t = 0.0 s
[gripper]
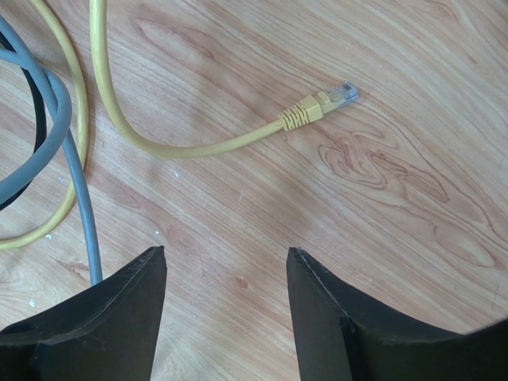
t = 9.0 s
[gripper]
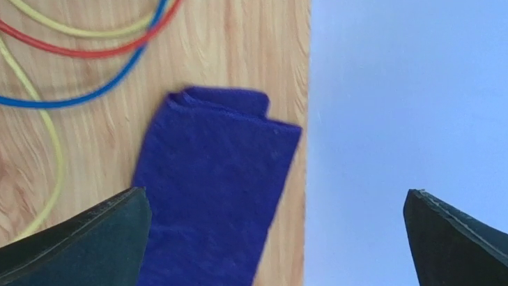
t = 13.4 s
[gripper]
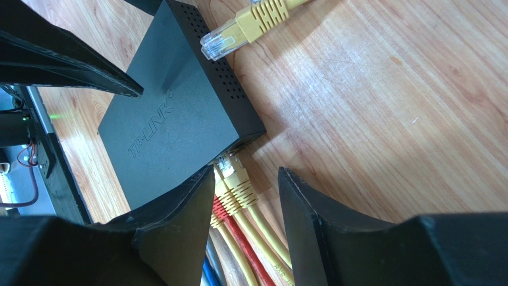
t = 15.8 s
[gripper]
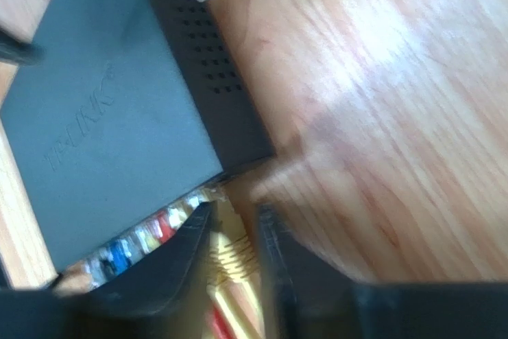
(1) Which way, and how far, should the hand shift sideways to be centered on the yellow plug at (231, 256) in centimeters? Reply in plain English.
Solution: Laterally, the yellow plug at (231, 256) lies away from the gripper tips by 0.2 cm left.
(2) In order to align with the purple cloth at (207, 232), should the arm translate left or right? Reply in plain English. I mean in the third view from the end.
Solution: Relative to my fingers, the purple cloth at (207, 232) is on my left.
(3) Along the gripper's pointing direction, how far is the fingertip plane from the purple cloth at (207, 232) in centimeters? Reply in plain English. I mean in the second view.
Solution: Along the gripper's pointing direction, the purple cloth at (207, 232) lies ahead of the fingertips by 15.8 cm.
